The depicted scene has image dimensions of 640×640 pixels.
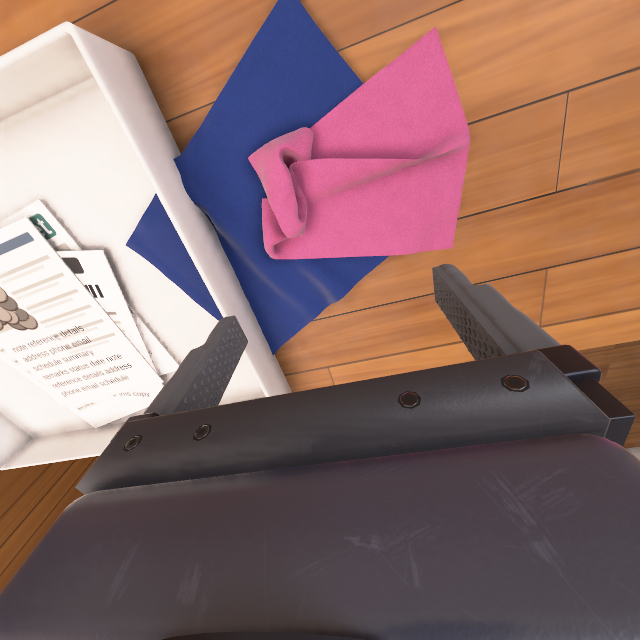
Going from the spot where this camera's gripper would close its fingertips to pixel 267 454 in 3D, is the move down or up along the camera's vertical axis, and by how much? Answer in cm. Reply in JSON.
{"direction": "down", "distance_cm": 3.5}

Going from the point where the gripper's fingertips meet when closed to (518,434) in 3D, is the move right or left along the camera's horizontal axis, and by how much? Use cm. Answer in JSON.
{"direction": "right", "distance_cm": 2.8}

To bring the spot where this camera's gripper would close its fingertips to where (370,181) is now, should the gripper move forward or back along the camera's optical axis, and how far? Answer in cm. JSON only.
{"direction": "forward", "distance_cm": 20.9}

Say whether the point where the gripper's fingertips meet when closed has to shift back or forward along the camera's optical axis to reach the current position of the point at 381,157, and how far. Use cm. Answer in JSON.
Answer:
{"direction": "forward", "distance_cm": 19.8}

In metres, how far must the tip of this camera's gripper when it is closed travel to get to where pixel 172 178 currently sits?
0.31

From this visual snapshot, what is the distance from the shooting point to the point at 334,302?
0.45m

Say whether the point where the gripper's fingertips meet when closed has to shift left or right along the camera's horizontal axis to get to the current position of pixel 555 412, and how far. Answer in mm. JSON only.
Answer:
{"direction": "right", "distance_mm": 35}

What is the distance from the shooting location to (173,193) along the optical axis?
0.33 meters

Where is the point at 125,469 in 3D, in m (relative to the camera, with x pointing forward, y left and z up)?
(0.065, 0.046, -0.035)

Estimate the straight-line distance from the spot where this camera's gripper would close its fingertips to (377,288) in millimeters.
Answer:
313

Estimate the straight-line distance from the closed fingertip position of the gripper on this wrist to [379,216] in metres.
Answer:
0.28

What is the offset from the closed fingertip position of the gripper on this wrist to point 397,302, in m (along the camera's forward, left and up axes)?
(0.308, -0.124, 0.023)

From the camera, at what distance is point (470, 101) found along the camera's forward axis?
32.5cm

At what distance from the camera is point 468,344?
4.33 inches

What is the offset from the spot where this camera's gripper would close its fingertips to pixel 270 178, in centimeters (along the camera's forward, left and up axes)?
(18.6, 6.8, 16.9)

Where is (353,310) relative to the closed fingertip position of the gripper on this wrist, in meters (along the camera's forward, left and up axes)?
(0.321, -0.052, 0.010)

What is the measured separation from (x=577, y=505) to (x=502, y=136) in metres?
0.44

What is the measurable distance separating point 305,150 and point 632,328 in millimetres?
602

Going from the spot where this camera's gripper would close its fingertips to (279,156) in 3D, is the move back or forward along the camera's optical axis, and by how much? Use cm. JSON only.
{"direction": "forward", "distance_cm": 16.9}

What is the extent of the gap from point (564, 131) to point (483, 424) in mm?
462
